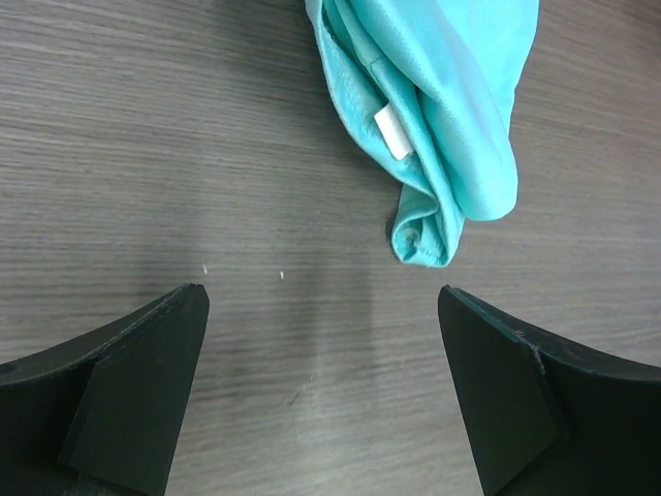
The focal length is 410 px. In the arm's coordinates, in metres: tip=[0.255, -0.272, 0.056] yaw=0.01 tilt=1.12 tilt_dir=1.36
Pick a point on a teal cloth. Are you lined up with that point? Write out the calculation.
Teal cloth: pixel (444, 59)
Going straight down, the gripper lands at: (285, 305)
Error right in the picture ≈ 0.042 m
Error up in the picture ≈ 0.096 m
Picture right, in the arm's axes = (cos(yaw), sin(yaw)) = (cos(0.01), sin(0.01)) = (1.000, 0.010)
Picture up, in the arm's axes = (-sin(yaw), cos(yaw)) = (-0.010, 1.000)
Move = error right × picture right + error up × picture up = 0.042 × (1.000, 0.010) + 0.096 × (-0.010, 1.000) = (0.041, 0.096) m
Goal = tip + move = (0.255, -0.272) + (0.041, 0.096) = (0.296, -0.176) m
Distance to move = √(0.041² + 0.096²) = 0.104 m
Lined up (within 0.02 m)? 0.104 ≥ 0.02, so no
